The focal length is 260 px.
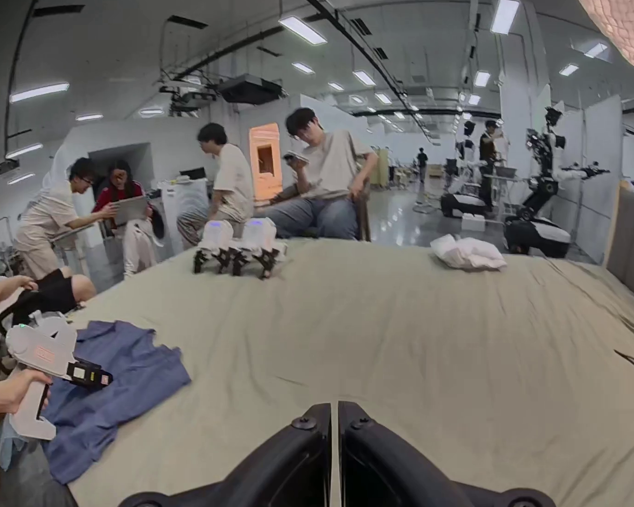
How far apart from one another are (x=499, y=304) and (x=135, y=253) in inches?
88.77

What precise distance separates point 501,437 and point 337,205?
1.303m

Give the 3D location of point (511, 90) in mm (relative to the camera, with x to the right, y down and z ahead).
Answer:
(3957, -3704, 3898)

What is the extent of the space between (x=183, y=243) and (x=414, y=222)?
9.974 ft

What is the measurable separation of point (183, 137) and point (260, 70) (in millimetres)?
2840

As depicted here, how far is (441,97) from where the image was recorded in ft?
20.232

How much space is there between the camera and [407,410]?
30.4cm

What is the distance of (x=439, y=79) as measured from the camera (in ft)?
19.594

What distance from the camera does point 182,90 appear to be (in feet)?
19.676

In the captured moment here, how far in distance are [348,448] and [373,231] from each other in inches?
134.83

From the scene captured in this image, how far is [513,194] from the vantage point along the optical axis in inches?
145.17

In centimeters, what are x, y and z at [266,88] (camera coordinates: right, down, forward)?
(-143.2, -449.8, 623.5)

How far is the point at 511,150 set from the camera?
4131 millimetres

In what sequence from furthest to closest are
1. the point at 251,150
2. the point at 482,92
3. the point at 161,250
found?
1. the point at 251,150
2. the point at 482,92
3. the point at 161,250

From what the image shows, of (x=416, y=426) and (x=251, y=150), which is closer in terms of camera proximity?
(x=416, y=426)

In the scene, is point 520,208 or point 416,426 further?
point 520,208

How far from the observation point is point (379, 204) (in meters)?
5.087

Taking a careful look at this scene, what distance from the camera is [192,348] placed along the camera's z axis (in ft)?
1.616

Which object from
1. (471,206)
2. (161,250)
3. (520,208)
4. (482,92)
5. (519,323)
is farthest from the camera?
(482,92)

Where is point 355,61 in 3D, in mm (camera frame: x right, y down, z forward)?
(934, -5383, 6073)

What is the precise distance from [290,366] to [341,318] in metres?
0.173

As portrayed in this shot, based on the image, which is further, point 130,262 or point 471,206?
point 471,206

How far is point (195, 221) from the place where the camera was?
1.831m
